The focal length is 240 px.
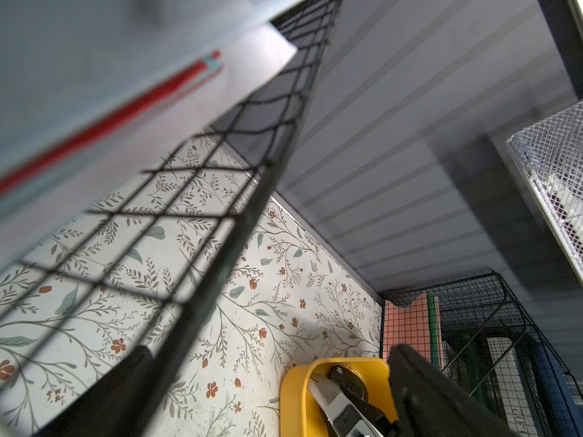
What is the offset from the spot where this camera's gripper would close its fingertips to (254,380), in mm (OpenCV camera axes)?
(-47, 170, 259)

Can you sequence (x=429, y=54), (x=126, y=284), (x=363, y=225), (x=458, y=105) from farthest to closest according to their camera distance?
1. (x=363, y=225)
2. (x=458, y=105)
3. (x=429, y=54)
4. (x=126, y=284)

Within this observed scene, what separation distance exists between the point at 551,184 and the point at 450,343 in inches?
22.62

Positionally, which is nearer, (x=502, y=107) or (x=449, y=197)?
(x=502, y=107)

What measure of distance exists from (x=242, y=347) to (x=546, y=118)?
514mm

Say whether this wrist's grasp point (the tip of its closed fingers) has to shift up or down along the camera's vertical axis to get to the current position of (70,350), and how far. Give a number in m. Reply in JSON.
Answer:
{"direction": "down", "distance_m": 0.076}

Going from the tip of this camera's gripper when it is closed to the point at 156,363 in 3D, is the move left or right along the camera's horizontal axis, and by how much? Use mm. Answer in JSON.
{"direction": "left", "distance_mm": 26}

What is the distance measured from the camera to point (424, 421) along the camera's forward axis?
3.16 inches

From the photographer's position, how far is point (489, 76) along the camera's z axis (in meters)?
0.345

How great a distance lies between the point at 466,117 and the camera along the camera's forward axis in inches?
15.01

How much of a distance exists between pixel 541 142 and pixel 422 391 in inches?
15.38

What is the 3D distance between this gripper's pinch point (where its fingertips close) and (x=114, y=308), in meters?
0.266

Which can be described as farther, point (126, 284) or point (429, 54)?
point (429, 54)

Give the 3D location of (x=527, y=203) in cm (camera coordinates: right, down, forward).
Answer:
(38.4, -2.3, 44.1)

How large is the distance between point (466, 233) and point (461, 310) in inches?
9.22

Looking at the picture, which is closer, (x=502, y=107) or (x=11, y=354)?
(x=11, y=354)

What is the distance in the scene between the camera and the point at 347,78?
38.5 centimetres

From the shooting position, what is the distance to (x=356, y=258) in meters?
0.638

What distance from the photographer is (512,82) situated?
1.129 feet

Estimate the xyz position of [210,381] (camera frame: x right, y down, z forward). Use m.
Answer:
(-0.107, 0.200, 0.312)

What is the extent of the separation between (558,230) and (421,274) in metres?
0.315

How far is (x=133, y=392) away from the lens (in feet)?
0.193

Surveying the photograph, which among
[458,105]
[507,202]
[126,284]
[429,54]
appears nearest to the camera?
[126,284]

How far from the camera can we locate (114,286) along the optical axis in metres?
0.274

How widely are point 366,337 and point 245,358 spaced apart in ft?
1.068

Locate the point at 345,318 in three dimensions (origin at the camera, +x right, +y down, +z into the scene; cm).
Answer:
(11.4, 20.3, 54.4)

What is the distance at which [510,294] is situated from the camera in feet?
1.835
